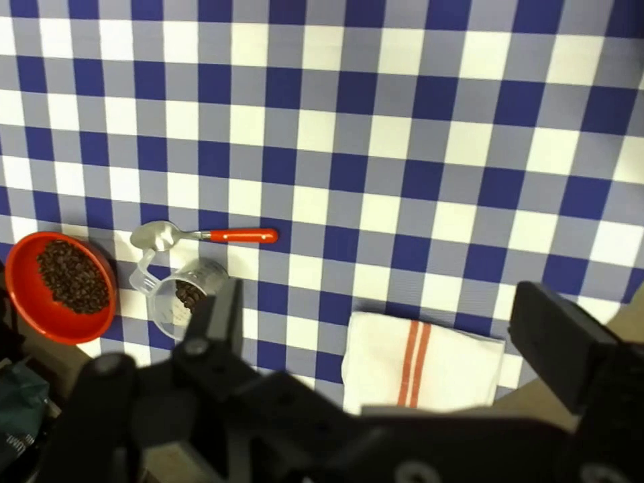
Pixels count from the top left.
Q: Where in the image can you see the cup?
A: 202,274
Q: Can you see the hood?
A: no
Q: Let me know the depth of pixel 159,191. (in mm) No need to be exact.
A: 602 mm
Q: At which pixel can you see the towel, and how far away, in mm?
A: 422,365, 582 mm
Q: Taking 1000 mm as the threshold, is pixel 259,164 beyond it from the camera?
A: no
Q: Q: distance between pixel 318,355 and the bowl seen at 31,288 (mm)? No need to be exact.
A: 405 mm
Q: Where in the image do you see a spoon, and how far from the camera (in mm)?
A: 204,235, 605 mm
